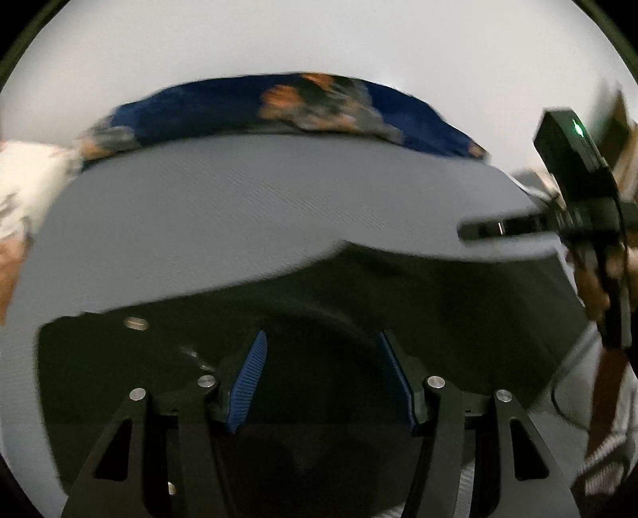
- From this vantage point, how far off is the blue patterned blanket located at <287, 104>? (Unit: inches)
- About 14.6 inches.
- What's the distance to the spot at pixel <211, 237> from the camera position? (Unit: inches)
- That's 9.6 inches.
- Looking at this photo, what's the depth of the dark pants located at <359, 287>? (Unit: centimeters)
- I'd estimate 22.7 centimeters.
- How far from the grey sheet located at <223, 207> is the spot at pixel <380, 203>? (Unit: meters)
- Straight line: 0.208 meters.
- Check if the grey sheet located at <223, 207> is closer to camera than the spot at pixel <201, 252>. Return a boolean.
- False
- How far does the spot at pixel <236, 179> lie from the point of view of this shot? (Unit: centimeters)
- Somewhere near 31.3 centimeters.
